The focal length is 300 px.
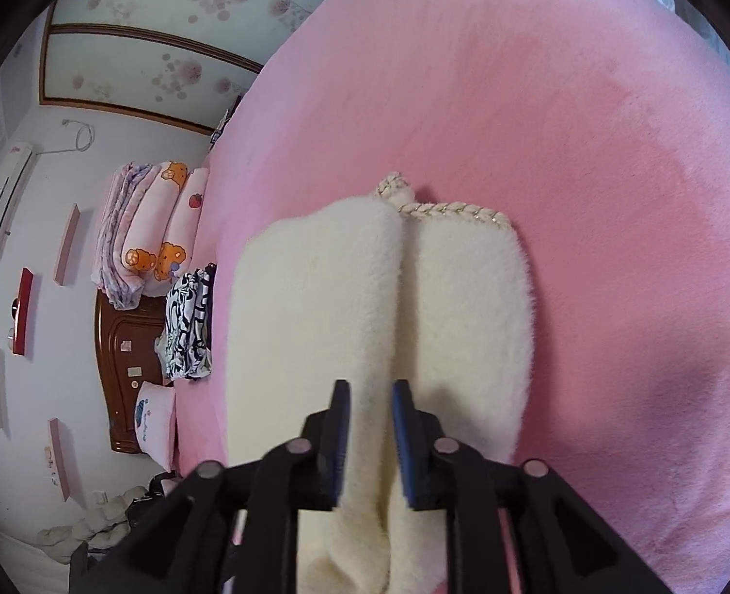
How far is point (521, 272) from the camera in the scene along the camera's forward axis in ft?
0.479

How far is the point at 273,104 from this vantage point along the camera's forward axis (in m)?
0.645

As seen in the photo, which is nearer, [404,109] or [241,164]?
[404,109]

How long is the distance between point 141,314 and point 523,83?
5.737 feet

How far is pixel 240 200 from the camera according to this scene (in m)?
0.640

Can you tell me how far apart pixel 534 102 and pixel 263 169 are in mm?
525

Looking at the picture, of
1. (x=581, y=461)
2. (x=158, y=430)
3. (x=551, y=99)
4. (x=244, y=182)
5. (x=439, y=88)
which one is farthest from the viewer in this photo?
(x=158, y=430)

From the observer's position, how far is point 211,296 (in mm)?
686

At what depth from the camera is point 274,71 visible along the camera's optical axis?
31.05 inches

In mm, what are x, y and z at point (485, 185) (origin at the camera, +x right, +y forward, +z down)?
(80, 181, -76)

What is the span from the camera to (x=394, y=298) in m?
0.174

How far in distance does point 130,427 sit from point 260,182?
4.745ft

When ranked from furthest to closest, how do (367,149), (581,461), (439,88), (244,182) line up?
(244,182) > (367,149) > (439,88) > (581,461)

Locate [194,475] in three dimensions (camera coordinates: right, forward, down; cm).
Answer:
(-4.9, 6.4, 5.0)

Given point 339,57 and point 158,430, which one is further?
point 158,430

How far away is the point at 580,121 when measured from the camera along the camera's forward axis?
4.99 inches

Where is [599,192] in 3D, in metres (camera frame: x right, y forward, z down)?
(0.129, 0.122, -0.060)

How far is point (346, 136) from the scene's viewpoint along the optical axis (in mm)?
325

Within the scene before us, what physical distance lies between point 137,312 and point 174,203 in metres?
0.620

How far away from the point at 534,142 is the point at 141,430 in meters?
1.608

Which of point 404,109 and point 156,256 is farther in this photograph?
point 156,256

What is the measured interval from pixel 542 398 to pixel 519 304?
0.054m

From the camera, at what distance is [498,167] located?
17.3 centimetres
